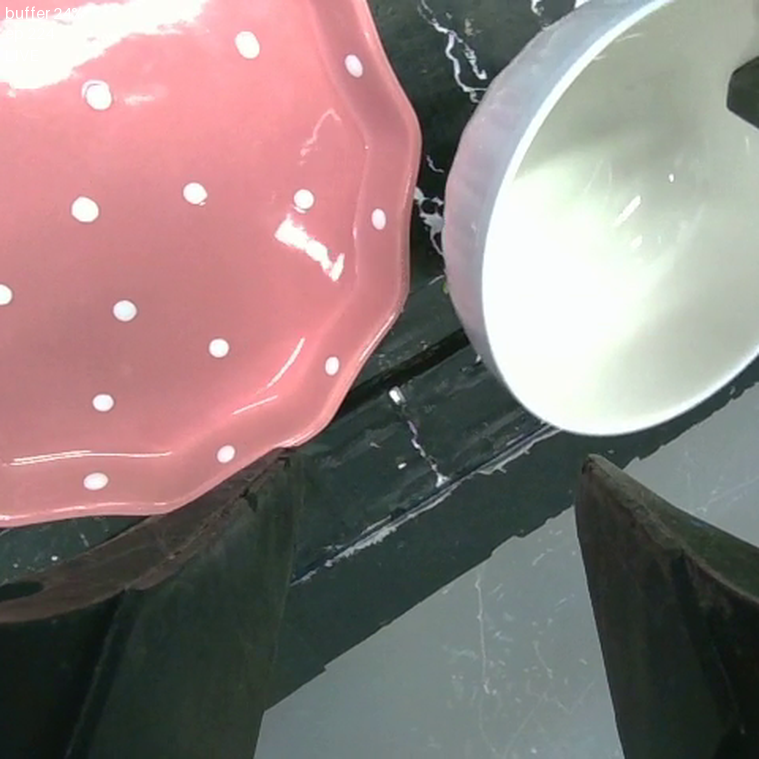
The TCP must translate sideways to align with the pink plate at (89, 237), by 4.0 inches left.
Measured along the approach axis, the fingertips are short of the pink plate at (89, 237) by 3.1 inches.
